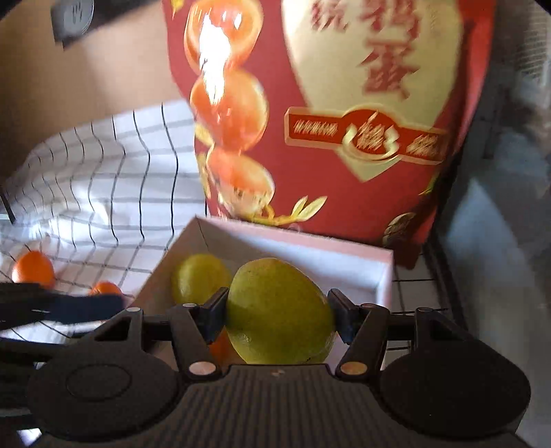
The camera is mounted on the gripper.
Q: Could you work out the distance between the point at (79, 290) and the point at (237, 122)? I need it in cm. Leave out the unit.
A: 30.4
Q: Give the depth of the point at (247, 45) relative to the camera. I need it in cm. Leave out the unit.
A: 14.2
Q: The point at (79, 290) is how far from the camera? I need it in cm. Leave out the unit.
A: 26.7
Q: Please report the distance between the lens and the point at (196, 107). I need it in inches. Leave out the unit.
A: 7.9
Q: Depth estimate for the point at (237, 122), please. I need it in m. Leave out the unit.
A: 0.187
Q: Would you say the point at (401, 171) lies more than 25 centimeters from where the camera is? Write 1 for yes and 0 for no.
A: 0
